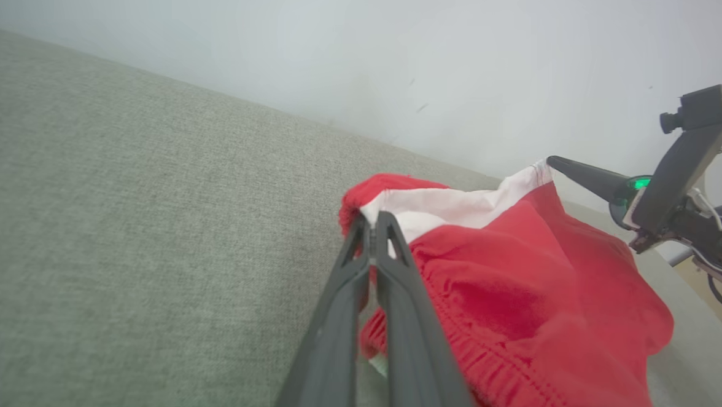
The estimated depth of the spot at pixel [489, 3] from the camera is 14.3 in.
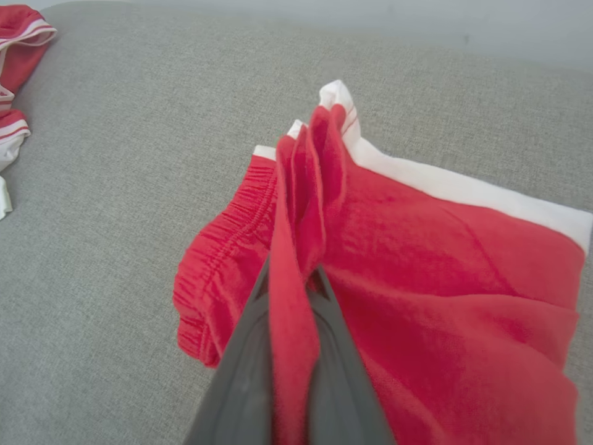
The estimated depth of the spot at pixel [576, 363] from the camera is 4.9 in.
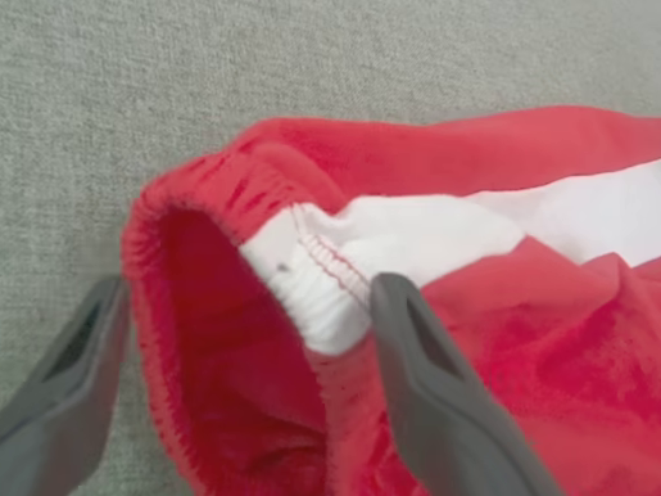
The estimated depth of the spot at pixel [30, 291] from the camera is 4.7 in.
